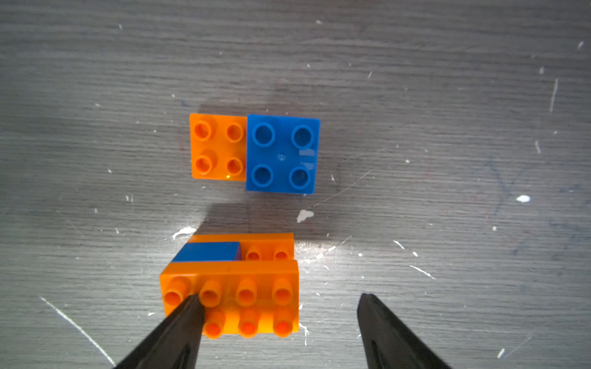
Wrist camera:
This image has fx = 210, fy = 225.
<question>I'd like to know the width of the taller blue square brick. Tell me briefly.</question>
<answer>Maybe 30 mm.</answer>
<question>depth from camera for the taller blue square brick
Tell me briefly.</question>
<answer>I'd say 88 mm.</answer>
